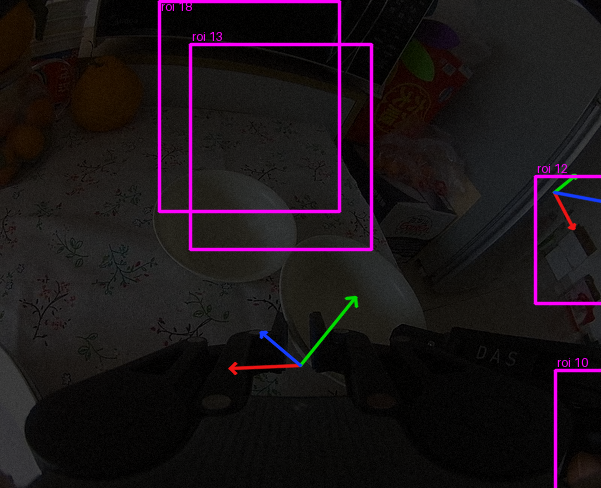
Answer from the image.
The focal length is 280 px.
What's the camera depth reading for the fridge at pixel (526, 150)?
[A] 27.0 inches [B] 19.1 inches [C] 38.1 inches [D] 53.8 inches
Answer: B
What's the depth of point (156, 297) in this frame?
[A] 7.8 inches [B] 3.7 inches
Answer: A
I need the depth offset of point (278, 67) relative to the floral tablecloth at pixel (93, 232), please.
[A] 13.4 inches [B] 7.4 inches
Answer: B
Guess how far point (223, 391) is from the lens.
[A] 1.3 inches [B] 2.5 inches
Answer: B
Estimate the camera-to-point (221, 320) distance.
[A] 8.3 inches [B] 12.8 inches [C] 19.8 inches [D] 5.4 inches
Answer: A
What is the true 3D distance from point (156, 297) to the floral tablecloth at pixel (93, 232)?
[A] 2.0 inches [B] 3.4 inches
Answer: B
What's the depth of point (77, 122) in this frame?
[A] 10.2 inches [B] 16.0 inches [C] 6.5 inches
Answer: A
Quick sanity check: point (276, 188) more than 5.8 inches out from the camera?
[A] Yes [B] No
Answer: A
